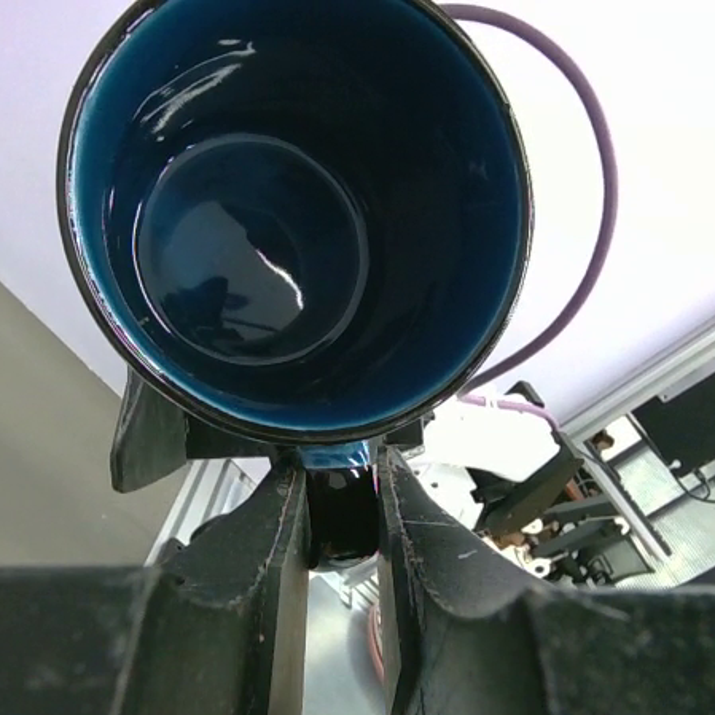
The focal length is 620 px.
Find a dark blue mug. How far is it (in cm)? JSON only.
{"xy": [293, 179], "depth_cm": 16.0}
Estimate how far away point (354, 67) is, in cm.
13.0
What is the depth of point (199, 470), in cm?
81.4
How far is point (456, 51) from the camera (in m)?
0.12
